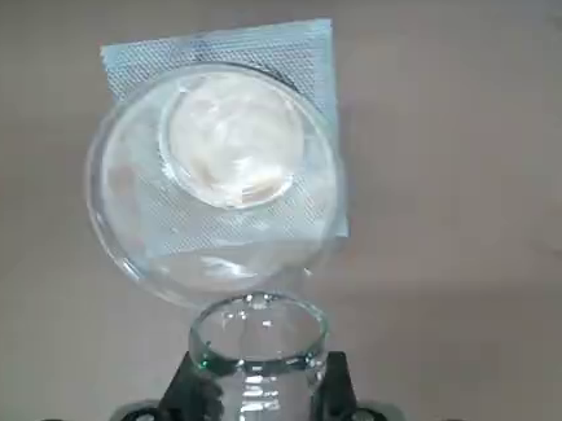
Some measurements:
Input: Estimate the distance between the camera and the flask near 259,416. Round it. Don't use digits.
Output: five inches
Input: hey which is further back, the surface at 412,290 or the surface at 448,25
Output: the surface at 412,290
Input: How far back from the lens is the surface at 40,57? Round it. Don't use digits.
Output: sixteen inches
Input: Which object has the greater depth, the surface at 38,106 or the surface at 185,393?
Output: the surface at 38,106
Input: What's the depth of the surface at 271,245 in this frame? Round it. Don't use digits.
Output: twelve inches
